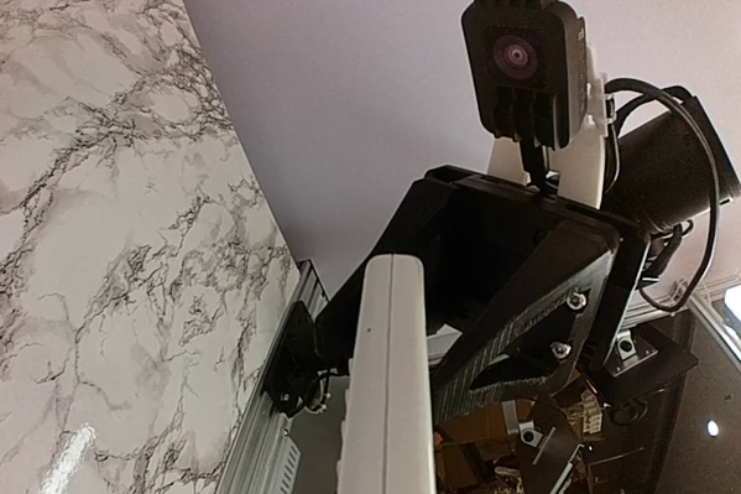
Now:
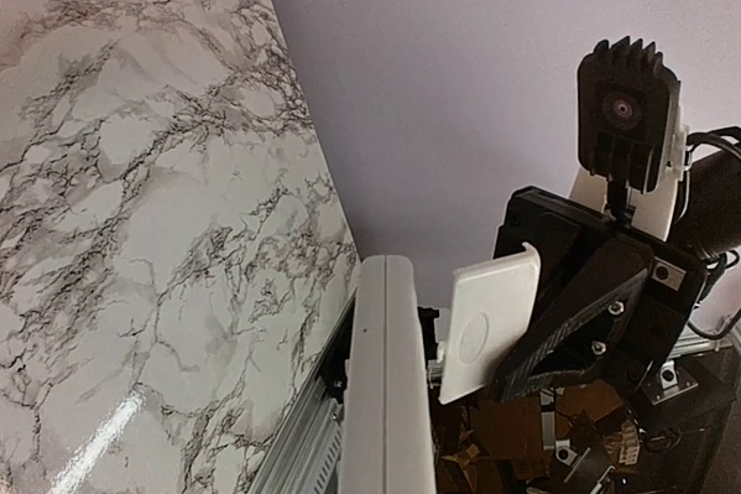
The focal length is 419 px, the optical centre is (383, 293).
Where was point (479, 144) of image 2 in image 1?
[408, 129]
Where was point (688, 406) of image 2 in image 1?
[650, 375]
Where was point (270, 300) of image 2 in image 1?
[200, 318]
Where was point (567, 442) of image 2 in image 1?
[530, 424]
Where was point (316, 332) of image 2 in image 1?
[254, 345]
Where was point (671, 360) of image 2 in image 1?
[626, 331]
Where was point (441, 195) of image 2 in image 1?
[372, 186]
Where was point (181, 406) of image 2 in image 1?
[116, 449]
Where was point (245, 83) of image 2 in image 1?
[155, 87]
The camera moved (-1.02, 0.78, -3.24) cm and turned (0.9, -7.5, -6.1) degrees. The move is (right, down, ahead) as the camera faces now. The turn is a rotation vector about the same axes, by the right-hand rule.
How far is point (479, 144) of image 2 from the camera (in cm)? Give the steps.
Match in image 1: (408, 129)
Lens distortion: too large to triangulate
Estimated depth: about 64.3 cm
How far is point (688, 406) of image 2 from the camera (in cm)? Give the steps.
Match in image 1: (650, 375)
Lens distortion: too large to triangulate
Estimated depth: about 65.7 cm
